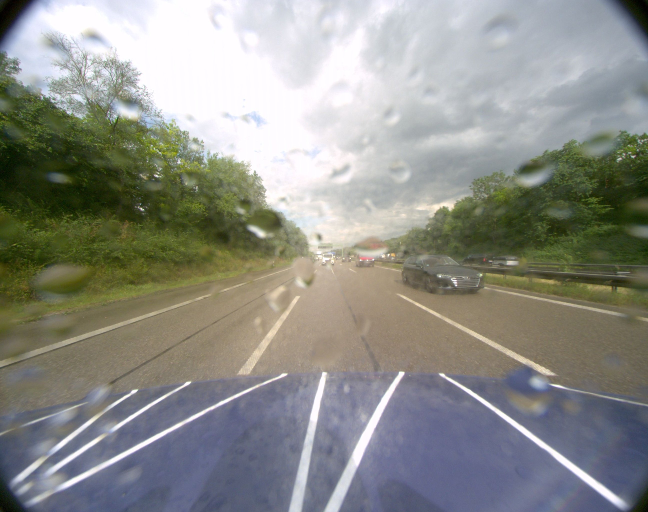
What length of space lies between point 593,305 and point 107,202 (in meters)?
26.9

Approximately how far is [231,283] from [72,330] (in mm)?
9533

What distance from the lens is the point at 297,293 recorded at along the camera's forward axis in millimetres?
10194

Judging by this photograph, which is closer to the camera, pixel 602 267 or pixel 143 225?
pixel 143 225

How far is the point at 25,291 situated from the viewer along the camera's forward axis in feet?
28.2

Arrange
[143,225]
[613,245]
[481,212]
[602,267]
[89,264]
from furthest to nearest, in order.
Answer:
[481,212]
[613,245]
[602,267]
[143,225]
[89,264]

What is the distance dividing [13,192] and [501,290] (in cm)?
2476

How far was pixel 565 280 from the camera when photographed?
7601mm

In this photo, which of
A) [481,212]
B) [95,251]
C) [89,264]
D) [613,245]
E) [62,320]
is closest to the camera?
[62,320]

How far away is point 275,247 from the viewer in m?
66.5

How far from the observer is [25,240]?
33.4ft

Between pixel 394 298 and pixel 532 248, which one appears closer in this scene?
pixel 394 298

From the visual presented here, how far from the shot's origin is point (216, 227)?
32.2 meters

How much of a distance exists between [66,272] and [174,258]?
6.38 m

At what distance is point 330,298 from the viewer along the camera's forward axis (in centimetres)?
884

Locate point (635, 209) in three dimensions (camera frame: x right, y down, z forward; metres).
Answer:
(43.66, -6.89, 32.00)

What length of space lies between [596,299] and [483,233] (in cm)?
5694

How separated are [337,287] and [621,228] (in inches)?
1557

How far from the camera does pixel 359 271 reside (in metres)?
21.9

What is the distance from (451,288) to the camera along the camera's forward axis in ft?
32.7

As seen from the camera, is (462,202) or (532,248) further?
(462,202)

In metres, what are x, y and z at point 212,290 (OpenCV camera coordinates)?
(-6.10, 1.72, 12.26)

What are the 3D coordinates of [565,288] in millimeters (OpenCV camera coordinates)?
(8138, 1004, 7700)
